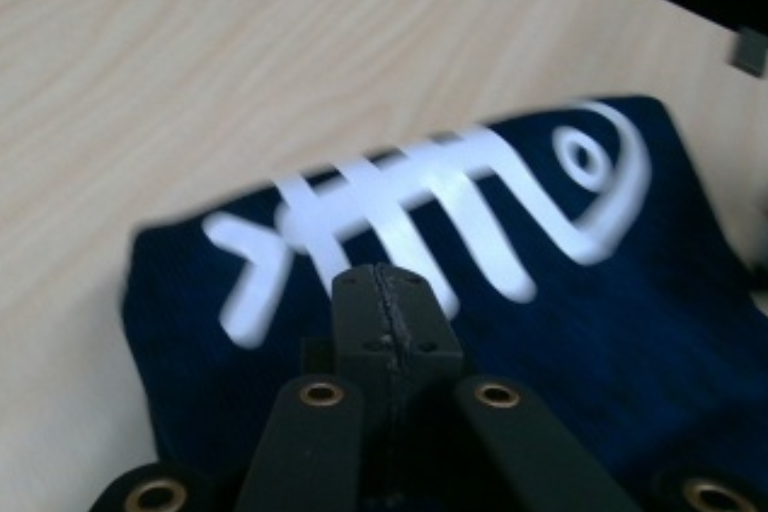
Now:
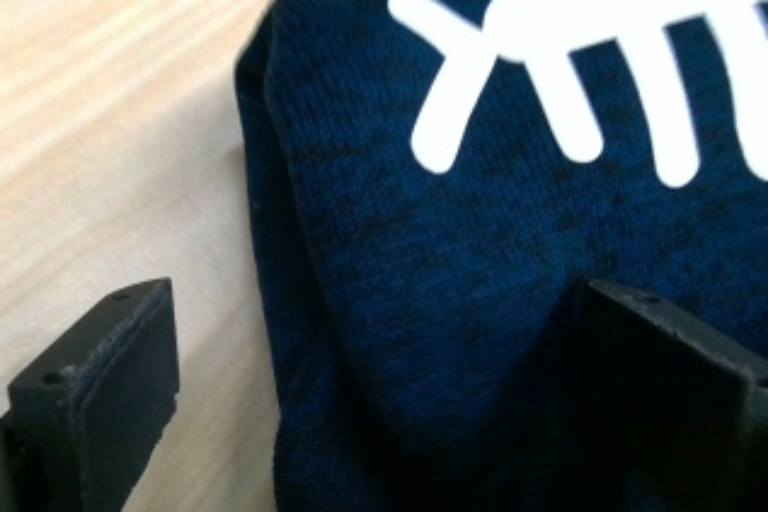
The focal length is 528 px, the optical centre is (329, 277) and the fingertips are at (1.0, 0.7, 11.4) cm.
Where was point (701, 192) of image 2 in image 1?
[469, 321]
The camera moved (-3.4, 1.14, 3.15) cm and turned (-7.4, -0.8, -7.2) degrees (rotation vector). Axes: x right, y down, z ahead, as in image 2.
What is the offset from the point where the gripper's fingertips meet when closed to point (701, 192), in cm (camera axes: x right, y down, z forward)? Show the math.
Match in image 1: (469, 321)
Lens distortion: small
Corrected for the turn = (469, 321) rotated by (7.4, 0.8, 7.2) degrees = (474, 271)
Disparity in x = 474 - 701 = -227 px
Pixels from centre = 474 - 329 = 145 px
Depth = (focal length * move right - pixels from centre * move ahead) / disparity = (528 * (-3.4) - 145 * 3.15) / (-227) = (-1795.2 - 456.75) / (-227) = -2251.95 / (-227) = 9.9 cm
Right of the camera = (x - centre x) * depth / focal length = (701 - 329) * 9.9 / 528 = 7.0 cm
Down from the camera = (y - centre y) * depth / focal length = (192 - 277) * 9.9 / 528 = -1.6 cm
From the fingertips = (right, down, depth) - fingertips = (7.0, -1.6, 9.9) - (1.0, 0.7, 11.4) = (6.0, -2.3, -1.5) cm
Would the fingertips close on that exact spot? no
